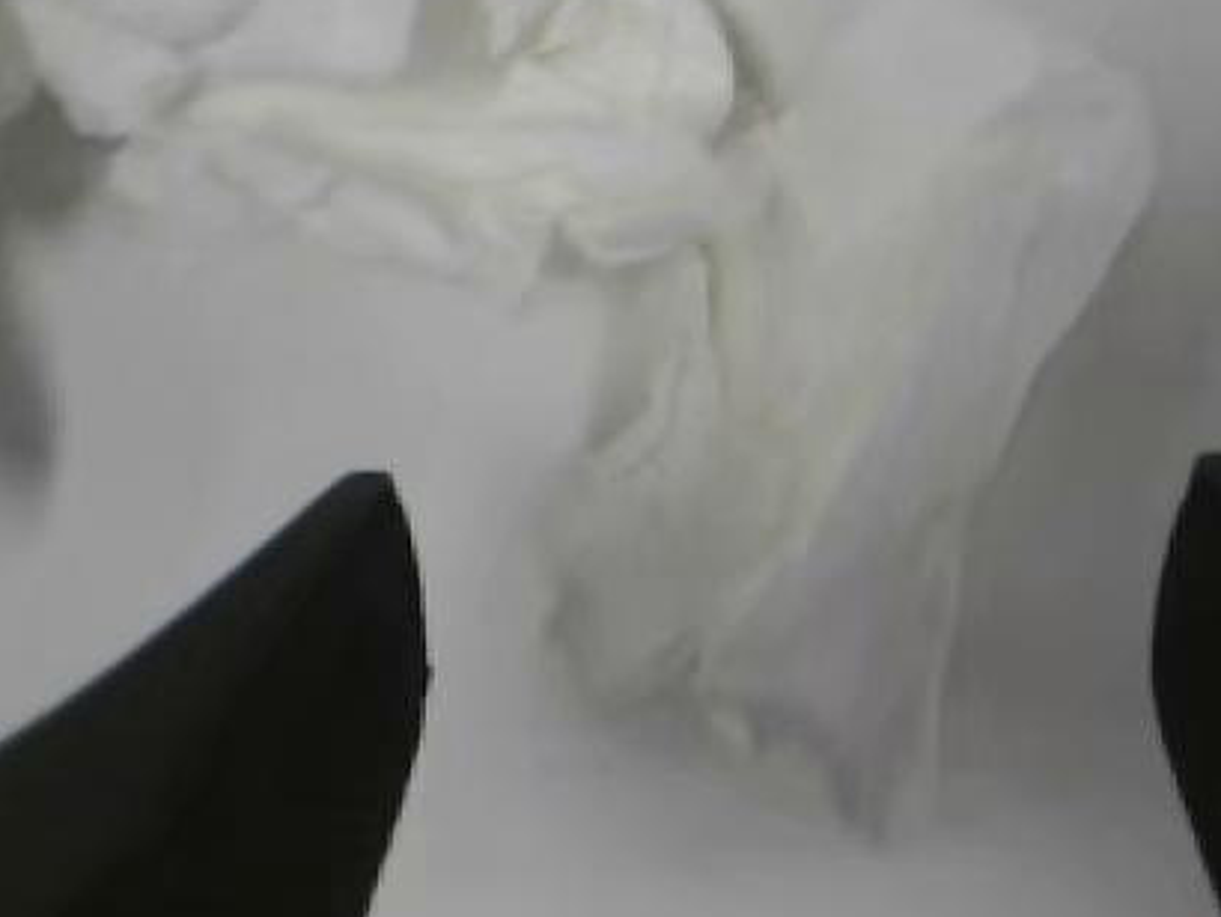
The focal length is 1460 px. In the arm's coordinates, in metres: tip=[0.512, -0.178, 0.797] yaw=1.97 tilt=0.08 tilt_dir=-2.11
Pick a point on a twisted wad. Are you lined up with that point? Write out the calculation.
Twisted wad: at (778, 400)
Where the gripper would land: (804, 485)
Error right in the image ≈ -0.003 m
Error up in the image ≈ 0.008 m
Image right, in the arm's axes = (cos(yaw), sin(yaw)) = (cos(1.97), sin(1.97)) = (-0.389, 0.921)
Image up, in the arm's axes = (-sin(yaw), cos(yaw)) = (-0.921, -0.389)
Move = error right * image right + error up * image up = -0.003 * (-0.389, 0.921) + 0.008 * (-0.921, -0.389) = (-0.006, -0.006) m
Goal = tip + move = (0.512, -0.178) + (-0.006, -0.006) = (0.506, -0.184) m
Distance to move = sqrt((-0.006)^2 + (-0.006)^2) = 0.008 m
Lined up (within 0.02 m)? 0.008 < 0.02, so yes
